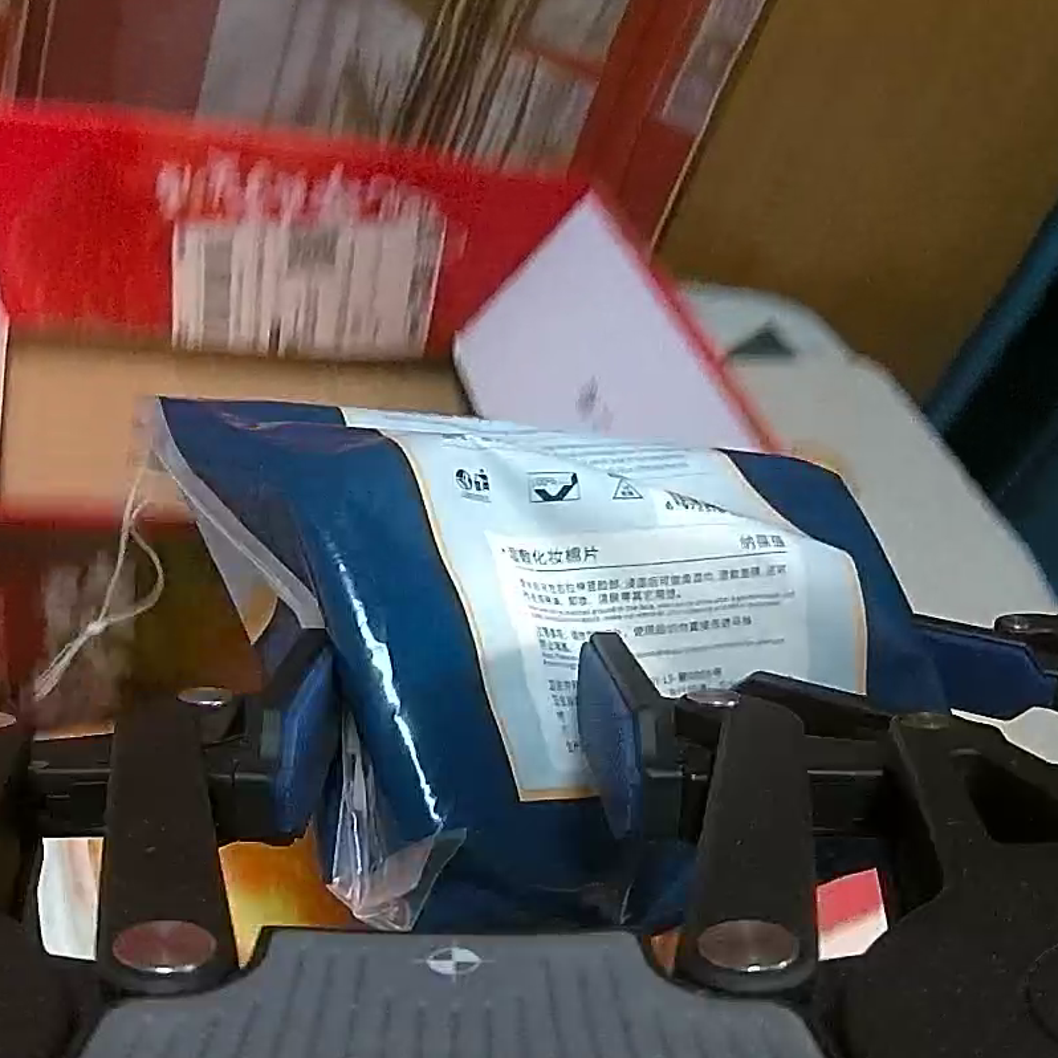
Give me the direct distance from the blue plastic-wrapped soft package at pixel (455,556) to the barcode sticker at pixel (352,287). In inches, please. 13.1
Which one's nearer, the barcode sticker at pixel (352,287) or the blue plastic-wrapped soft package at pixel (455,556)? blue plastic-wrapped soft package
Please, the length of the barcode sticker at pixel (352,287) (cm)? 12.8
